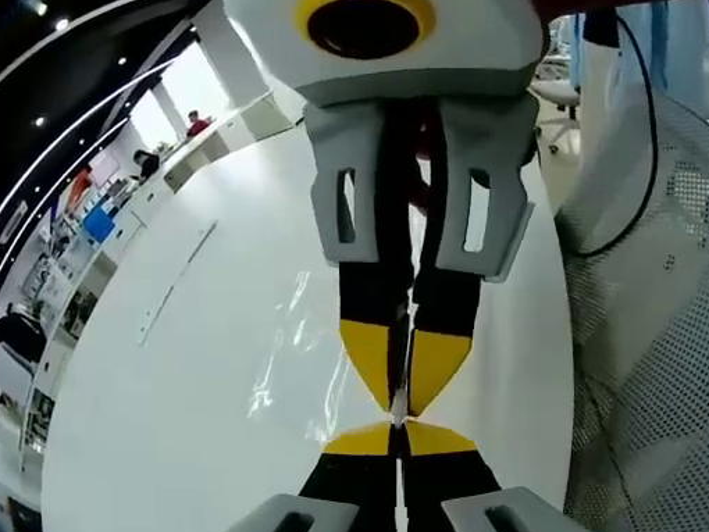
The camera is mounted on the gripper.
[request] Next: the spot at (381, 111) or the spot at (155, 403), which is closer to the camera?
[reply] the spot at (381, 111)
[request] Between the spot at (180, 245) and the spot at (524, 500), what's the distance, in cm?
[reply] 71.5 cm
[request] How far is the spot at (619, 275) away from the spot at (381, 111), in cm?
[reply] 21.7 cm
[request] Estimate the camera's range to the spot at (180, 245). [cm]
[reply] 59.2 cm
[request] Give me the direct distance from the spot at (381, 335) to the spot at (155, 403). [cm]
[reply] 37.3 cm
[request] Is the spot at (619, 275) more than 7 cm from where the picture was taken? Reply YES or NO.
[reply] YES
